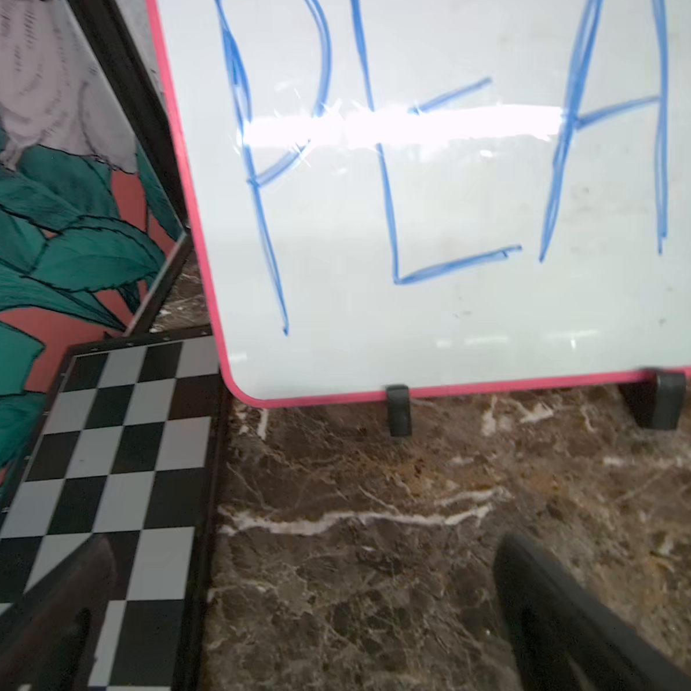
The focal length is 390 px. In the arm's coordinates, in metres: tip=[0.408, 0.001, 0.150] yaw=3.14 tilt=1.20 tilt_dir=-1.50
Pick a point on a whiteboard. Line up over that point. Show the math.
Whiteboard: at (505, 192)
Where the gripper would land: (353, 629)
Offset right in the picture ≈ 0.104 m
Offset up in the picture ≈ 0.160 m
Picture right, in the arm's axes = (cos(yaw), sin(yaw)) = (cos(3.14), sin(3.14)) = (-1.000, 0.002)
Picture up, in the arm's axes = (-sin(yaw), cos(yaw)) = (-0.002, -1.000)
Move = offset right * picture right + offset up * picture up = 0.104 * (-1.000, 0.002) + 0.160 * (-0.002, -1.000) = (-0.104, -0.160) m
Target = tip + move = (0.408, 0.001) + (-0.104, -0.160) = (0.304, -0.159) m
Length of the move = sqrt((-0.104)^2 + (-0.160)^2) = 0.191 m
Already lined up (within 0.02 m)? 0.191 >= 0.02, so no
